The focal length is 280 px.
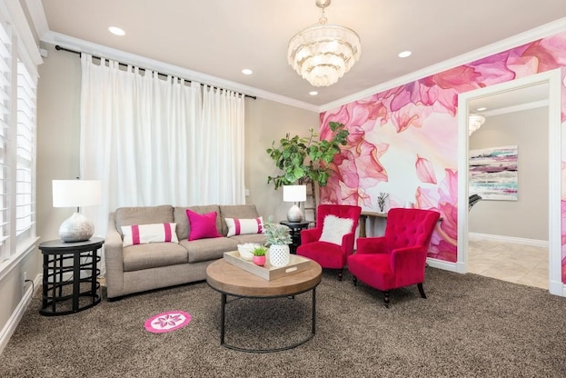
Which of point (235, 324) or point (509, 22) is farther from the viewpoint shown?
point (509, 22)

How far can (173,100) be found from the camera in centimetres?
407

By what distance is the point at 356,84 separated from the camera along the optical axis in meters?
4.69

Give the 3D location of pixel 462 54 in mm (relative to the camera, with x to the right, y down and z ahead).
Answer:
(2395, -1783, 3669)

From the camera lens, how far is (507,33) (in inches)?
124

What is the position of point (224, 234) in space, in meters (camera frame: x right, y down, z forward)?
(-0.83, 0.66, 4.01)

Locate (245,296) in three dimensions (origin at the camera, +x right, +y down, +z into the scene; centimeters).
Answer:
(-26, 75, 194)

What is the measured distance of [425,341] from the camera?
6.78 feet

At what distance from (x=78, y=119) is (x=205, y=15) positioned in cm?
205

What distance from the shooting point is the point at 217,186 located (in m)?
4.45

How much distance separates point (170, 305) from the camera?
8.90 ft

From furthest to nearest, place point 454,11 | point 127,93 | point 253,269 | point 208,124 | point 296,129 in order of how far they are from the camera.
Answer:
point 296,129 > point 208,124 > point 127,93 > point 454,11 > point 253,269

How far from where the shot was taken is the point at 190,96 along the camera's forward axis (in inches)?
167

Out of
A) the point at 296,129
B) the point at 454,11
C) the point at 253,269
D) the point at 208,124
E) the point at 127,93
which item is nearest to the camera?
the point at 253,269

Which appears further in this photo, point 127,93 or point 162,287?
point 127,93

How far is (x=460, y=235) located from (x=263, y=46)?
361cm

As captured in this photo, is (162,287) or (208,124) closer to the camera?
(162,287)

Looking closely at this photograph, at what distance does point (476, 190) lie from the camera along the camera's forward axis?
6.33m

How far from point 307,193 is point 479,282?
123 inches

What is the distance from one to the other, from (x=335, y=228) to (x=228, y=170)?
1983 millimetres

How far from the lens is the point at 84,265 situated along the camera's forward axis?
2890mm

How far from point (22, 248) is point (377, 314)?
10.6ft

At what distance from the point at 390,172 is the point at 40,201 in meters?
4.86
